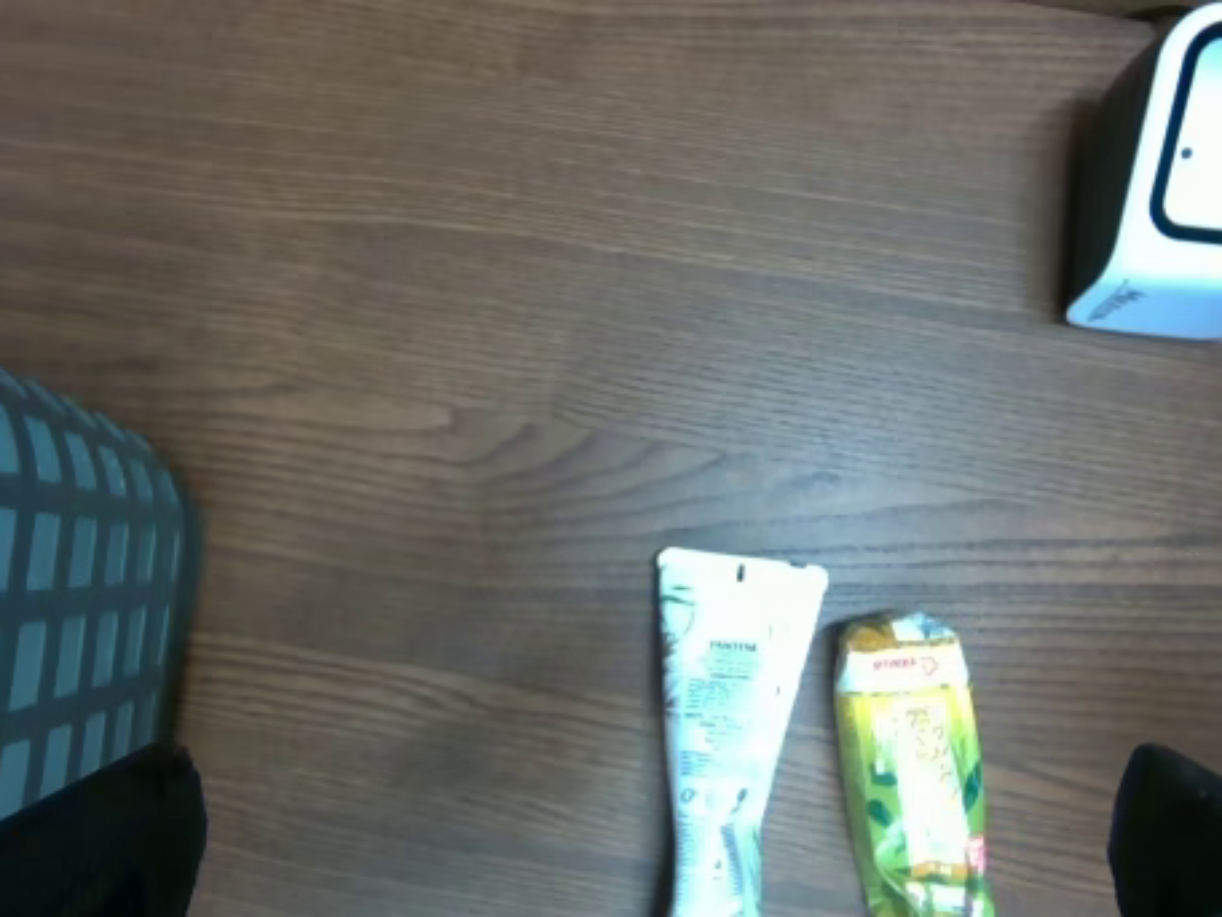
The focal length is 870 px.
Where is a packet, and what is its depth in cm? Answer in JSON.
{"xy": [904, 706], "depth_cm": 36.5}
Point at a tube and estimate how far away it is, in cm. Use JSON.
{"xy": [738, 601], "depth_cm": 38.8}
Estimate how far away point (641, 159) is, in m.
0.432
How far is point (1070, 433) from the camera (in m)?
0.419
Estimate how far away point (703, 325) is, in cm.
42.4
